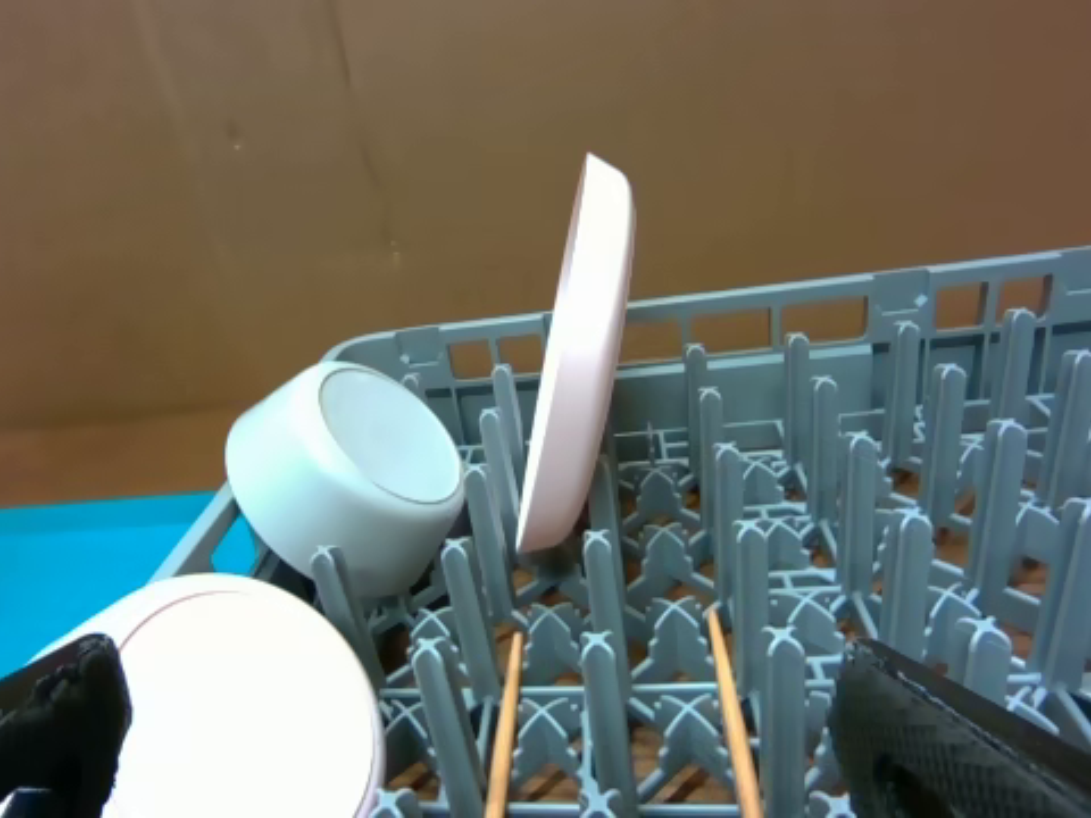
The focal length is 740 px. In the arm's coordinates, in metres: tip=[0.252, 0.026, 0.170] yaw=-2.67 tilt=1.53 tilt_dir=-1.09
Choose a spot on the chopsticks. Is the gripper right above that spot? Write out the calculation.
Chopsticks: at (505, 728)
Where the gripper would land: below the image
Offset right in the image ≈ -0.018 m
Offset up in the image ≈ 0.130 m
Image right, in the arm's axes = (cos(yaw), sin(yaw)) = (cos(-2.67), sin(-2.67)) = (-0.891, -0.454)
Image up, in the arm's axes = (-sin(yaw), cos(yaw)) = (0.454, -0.891)
Move = offset right × image right + offset up × image up = -0.018 × (-0.891, -0.454) + 0.130 × (0.454, -0.891) = (0.075, -0.108) m
New position = tip + move = (0.252, 0.026) + (0.075, -0.108) = (0.327, -0.082) m
Distance to move = √(0.075² + (-0.108)²) = 0.131 m
Lined up (within 0.02 m)? 0.131 ≥ 0.02, so no
